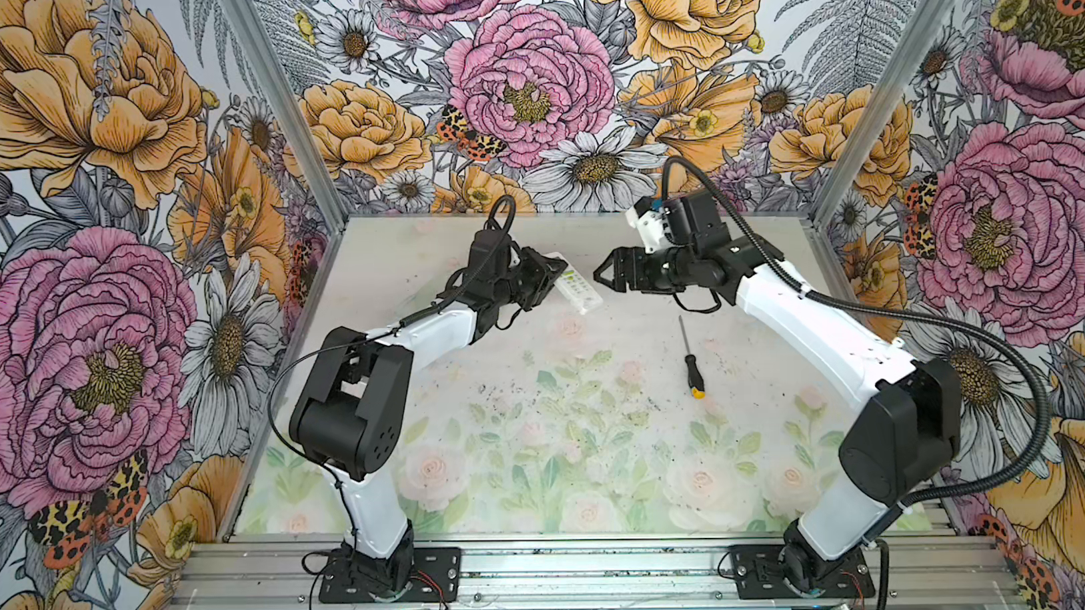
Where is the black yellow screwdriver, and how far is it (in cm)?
(696, 384), 94.0 cm
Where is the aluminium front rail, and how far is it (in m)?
(492, 577), 0.767 m
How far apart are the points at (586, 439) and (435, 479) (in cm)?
26.3
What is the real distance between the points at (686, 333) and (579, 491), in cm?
37.7
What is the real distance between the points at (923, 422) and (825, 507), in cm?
17.7
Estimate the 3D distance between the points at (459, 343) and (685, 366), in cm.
49.3
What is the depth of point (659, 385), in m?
0.96
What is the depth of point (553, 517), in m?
0.81
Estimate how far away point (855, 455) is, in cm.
49.4
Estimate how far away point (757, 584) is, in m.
0.74
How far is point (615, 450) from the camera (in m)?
0.88
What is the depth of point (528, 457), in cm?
86.9
